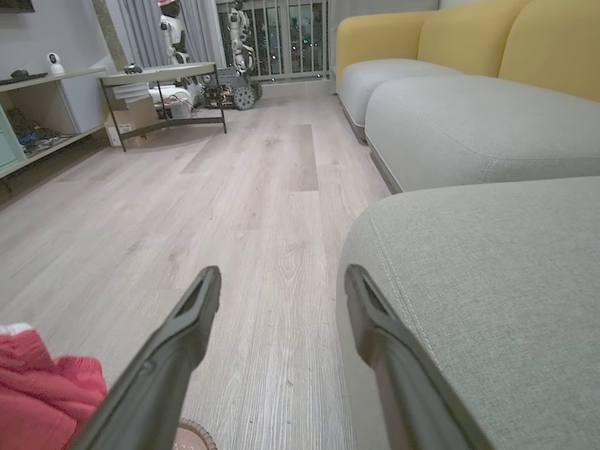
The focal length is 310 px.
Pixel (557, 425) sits 209 mm from the camera.
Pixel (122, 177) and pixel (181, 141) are 681 mm apart.
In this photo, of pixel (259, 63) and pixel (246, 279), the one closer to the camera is pixel (246, 279).
